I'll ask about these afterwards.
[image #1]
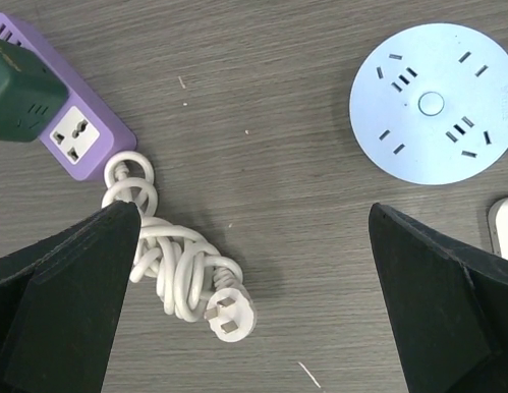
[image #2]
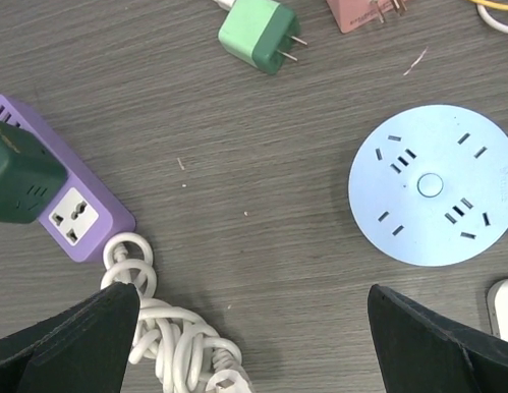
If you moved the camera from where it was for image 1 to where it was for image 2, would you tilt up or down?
up
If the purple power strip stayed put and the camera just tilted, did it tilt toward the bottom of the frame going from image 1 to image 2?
no
